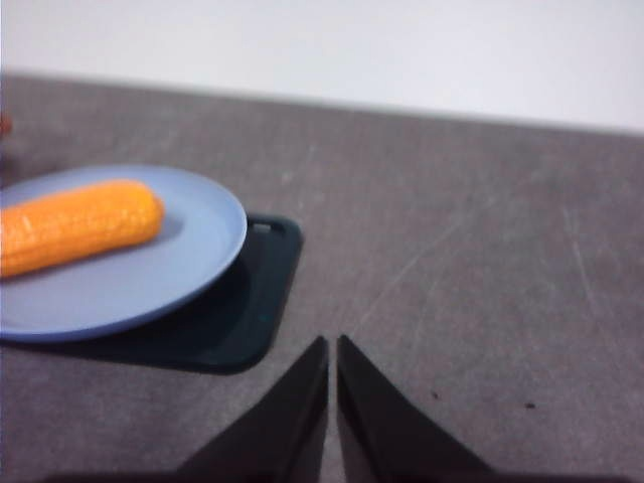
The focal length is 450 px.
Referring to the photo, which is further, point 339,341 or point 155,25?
point 155,25

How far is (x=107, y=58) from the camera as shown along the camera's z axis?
2.315 feet

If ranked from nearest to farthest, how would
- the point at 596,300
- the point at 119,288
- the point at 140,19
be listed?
the point at 119,288, the point at 596,300, the point at 140,19

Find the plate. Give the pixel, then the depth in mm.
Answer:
(191, 252), 333 mm

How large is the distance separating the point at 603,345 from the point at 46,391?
334mm

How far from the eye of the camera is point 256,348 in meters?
0.269

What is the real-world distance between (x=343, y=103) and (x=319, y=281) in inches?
17.45

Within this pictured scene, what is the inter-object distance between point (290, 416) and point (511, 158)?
553 millimetres

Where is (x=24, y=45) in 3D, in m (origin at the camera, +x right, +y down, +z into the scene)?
(-0.476, -0.304, 0.706)

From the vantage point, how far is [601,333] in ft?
1.012

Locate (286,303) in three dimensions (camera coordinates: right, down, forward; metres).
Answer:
(-0.030, 0.044, 0.313)

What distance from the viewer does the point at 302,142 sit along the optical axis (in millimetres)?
564

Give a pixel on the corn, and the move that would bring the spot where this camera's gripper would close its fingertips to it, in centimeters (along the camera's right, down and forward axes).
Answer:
(75,226), offset (-16.8, -3.8, 17.6)

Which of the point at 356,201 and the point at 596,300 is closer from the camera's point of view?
the point at 596,300

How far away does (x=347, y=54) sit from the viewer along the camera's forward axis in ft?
2.187

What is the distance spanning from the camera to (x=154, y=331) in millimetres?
279

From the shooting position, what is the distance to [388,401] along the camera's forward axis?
84 millimetres

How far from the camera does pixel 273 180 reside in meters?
0.469
